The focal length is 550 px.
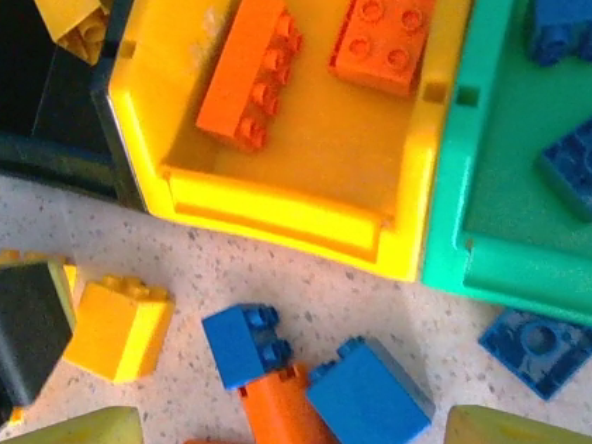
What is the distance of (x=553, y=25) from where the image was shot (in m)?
0.205

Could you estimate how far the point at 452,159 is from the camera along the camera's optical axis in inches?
6.51

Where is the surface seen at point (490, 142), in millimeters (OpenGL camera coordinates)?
(81, 33, -232)

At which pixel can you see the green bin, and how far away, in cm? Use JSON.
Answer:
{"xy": [494, 274], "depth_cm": 19.2}

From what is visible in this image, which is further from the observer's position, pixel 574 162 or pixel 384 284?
pixel 384 284

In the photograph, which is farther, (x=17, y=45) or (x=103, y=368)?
(x=17, y=45)

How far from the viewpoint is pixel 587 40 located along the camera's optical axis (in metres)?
0.210

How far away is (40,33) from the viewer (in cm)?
30.2

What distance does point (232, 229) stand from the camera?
0.756ft

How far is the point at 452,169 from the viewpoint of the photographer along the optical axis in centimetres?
16.8

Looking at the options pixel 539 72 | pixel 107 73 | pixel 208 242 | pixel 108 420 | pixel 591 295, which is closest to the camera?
pixel 108 420

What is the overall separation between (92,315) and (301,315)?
9.5cm

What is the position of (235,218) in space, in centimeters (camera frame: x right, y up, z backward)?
(-2.5, 0.1, -22.8)

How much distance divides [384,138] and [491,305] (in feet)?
0.279

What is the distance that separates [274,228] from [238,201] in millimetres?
18

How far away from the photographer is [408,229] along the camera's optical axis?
19.0cm

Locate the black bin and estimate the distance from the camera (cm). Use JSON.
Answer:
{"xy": [31, 153], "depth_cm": 26.2}

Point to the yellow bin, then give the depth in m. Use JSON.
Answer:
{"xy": [269, 204], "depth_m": 0.217}

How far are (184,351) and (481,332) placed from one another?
13.7cm

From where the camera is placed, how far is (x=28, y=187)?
0.310 m
